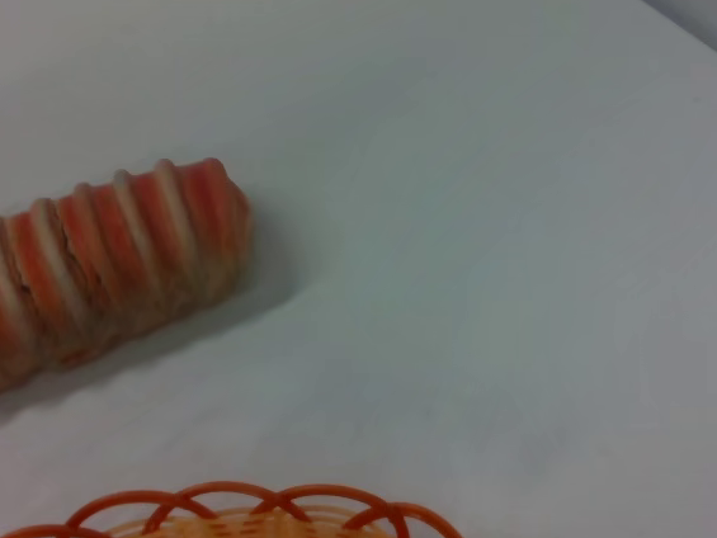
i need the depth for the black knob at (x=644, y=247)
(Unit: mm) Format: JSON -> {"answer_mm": null}
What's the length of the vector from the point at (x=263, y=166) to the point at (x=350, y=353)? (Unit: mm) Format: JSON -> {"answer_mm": 98}
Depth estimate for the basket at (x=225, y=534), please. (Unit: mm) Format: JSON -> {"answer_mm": 241}
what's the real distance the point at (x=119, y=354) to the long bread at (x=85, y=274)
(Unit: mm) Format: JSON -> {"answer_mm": 39}
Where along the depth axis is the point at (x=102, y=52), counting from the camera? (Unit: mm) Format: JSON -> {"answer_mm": 377}
